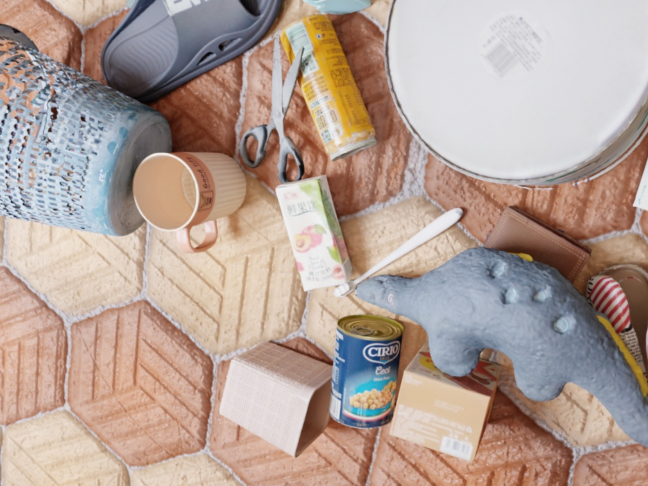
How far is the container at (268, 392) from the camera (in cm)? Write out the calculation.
Opposite edges: (226, 377), (329, 418)
Actual span ≈ 13.1 cm
Span in pixels = √((329 - 226)² + (418 - 377)²) = 111 px
Focal length ≈ 640 px
Distance = focal length × actual span / span in pixels = 640 × 13.1 / 111 = 75.5 cm
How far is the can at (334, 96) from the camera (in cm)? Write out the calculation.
Opposite edges: (301, 19), (355, 153)
Actual span ≈ 15.5 cm
Span in pixels = √((355 - 301)² + (153 - 19)²) = 144 px
Distance = focal length × actual span / span in pixels = 640 × 15.5 / 144 = 68.9 cm
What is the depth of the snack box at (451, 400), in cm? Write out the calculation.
Opposite edges: (481, 360), (453, 456)
Actual span ≈ 10.9 cm
Span in pixels = √((481 - 453)² + (456 - 360)²) = 100 px
Distance = focal length × actual span / span in pixels = 640 × 10.9 / 100 = 69.8 cm
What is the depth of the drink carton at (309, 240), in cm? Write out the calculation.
Opposite edges: (299, 180), (330, 287)
Actual span ≈ 12.5 cm
Span in pixels = √((330 - 299)² + (287 - 180)²) = 111 px
Distance = focal length × actual span / span in pixels = 640 × 12.5 / 111 = 72.1 cm
